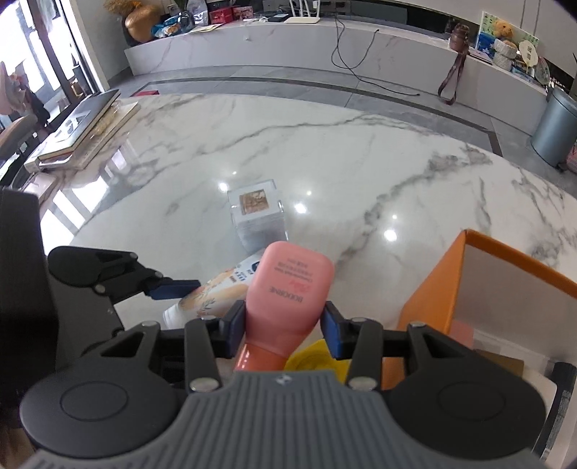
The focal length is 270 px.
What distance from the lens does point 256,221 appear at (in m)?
0.232

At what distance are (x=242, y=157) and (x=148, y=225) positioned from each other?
0.154 m

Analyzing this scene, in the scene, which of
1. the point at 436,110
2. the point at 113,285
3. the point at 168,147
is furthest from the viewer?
the point at 436,110

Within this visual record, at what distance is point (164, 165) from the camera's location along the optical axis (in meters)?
0.368

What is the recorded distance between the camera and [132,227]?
12.13 inches

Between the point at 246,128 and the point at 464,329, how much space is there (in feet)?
1.272

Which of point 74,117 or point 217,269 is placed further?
point 74,117

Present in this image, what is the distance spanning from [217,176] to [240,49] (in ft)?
5.398

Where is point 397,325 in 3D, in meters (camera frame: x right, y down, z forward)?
(0.099, 0.072, 0.214)

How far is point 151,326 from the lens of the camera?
0.276ft

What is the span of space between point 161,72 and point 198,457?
2.509 metres

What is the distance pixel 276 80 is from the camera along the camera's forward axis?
4.488 ft

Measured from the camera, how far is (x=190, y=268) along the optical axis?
267mm

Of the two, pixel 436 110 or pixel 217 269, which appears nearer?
pixel 217 269

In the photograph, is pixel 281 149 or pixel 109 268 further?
pixel 281 149

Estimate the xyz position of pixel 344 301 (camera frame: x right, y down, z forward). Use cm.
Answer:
(5.4, 5.3, 23.5)

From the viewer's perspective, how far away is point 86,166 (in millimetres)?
411

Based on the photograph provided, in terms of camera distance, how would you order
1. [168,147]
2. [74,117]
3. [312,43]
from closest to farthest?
[168,147] < [74,117] < [312,43]

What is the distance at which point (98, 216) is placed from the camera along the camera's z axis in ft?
1.077

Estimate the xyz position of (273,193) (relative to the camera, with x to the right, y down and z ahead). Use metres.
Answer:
(-0.011, -0.046, 0.248)

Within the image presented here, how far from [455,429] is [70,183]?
0.595 m

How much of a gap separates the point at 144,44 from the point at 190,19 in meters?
0.501

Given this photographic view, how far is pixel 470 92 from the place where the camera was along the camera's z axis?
1065mm
